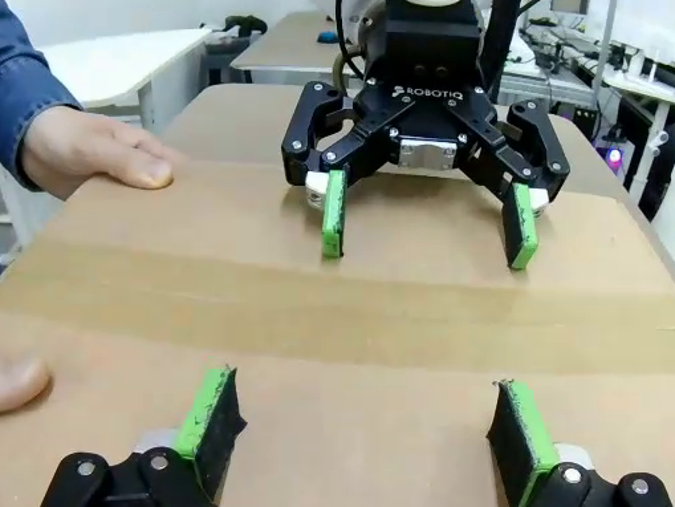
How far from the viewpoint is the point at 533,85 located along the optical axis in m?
1.400

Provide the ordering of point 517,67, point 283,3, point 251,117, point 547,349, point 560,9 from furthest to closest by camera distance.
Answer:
point 283,3 > point 560,9 > point 517,67 > point 251,117 > point 547,349

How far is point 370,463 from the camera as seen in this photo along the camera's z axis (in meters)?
0.131

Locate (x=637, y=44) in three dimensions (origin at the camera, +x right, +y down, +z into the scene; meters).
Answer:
(1.062, -0.755, 1.368)

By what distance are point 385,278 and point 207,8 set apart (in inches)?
122.64

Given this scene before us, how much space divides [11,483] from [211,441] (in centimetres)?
7.3

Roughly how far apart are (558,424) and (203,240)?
172 mm

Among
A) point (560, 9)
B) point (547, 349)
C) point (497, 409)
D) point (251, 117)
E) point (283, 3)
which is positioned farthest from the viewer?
point (283, 3)

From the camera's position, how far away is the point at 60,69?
935mm

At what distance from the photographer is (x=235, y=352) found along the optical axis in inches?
6.51

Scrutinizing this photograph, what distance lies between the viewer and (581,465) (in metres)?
0.096

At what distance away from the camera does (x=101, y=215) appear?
232 millimetres

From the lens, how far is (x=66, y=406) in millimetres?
140

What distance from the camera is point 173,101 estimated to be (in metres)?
2.543

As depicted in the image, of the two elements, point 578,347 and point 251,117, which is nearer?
point 578,347

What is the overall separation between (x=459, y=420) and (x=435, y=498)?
3.0cm

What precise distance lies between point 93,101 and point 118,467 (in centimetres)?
80.9

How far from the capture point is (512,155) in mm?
238

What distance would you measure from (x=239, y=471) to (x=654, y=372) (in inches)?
6.23

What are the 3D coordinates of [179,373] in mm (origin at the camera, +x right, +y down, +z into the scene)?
(-55, 41, 156)

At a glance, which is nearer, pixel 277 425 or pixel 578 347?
pixel 277 425

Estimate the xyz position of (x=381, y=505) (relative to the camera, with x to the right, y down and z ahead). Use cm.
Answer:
(1.2, 6.9, 12.0)

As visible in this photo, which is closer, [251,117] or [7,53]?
[7,53]
